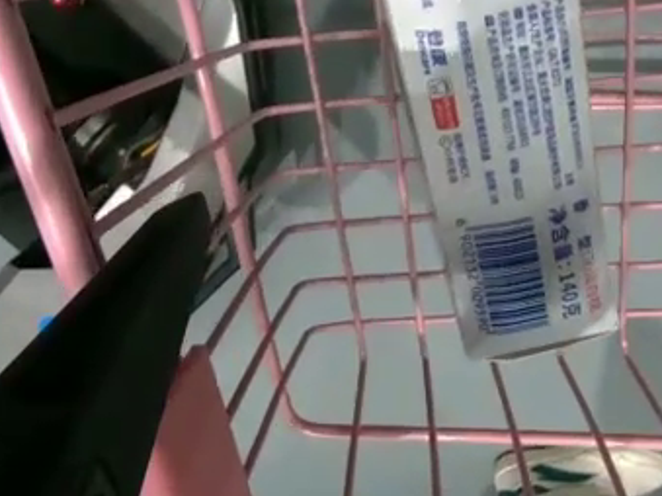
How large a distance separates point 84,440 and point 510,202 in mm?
105

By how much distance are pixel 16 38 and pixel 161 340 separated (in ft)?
0.18

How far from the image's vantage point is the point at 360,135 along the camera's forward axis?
0.87 meters

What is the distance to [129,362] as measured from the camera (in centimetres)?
9.4

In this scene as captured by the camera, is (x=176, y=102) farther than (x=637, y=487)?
No

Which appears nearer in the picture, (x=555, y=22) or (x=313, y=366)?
(x=555, y=22)

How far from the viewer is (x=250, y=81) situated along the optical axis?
638 millimetres

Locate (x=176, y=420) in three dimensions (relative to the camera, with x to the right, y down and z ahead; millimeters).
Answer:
(-32, 36, 139)

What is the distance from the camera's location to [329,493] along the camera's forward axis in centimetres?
115.7

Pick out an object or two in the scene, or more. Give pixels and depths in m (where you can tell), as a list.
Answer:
- long box (493,102): 0.140 m
- cart (73,120)

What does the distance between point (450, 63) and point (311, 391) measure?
93.4cm

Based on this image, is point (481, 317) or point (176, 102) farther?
point (176, 102)

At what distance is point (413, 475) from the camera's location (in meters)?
1.09

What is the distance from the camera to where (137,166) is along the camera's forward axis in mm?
805

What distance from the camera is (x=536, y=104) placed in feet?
0.46

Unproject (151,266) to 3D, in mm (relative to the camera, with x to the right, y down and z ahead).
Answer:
(-30, 3, 110)

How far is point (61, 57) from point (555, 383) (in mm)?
781

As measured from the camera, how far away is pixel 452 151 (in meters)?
0.15
